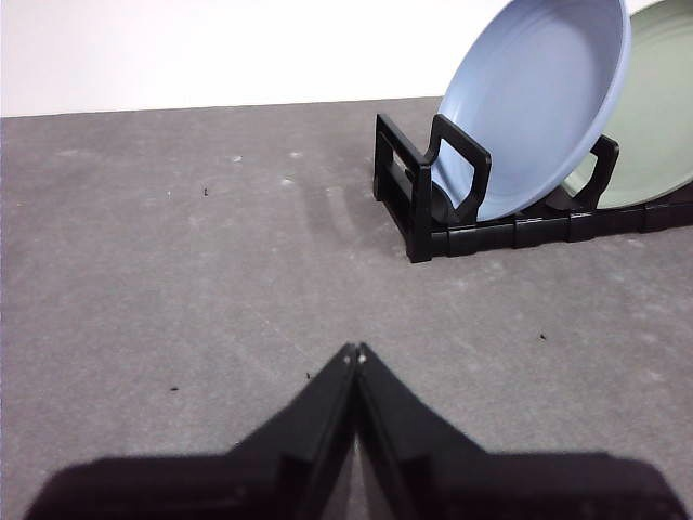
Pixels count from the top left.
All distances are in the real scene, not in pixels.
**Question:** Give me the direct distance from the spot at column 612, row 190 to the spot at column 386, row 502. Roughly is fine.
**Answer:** 39 centimetres

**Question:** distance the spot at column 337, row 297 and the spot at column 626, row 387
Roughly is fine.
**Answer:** 18 centimetres

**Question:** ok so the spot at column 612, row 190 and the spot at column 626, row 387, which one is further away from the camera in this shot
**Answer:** The spot at column 612, row 190

